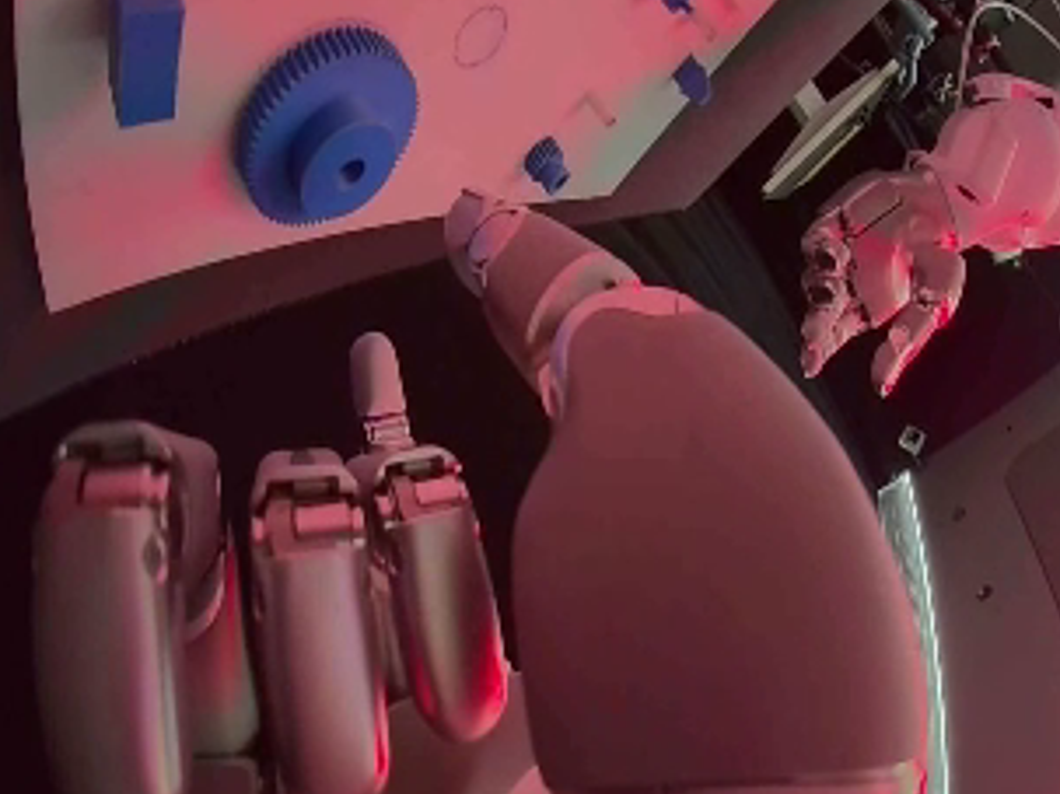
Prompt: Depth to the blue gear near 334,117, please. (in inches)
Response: 4.8 in.

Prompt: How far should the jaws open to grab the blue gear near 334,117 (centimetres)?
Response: 5.6 cm.

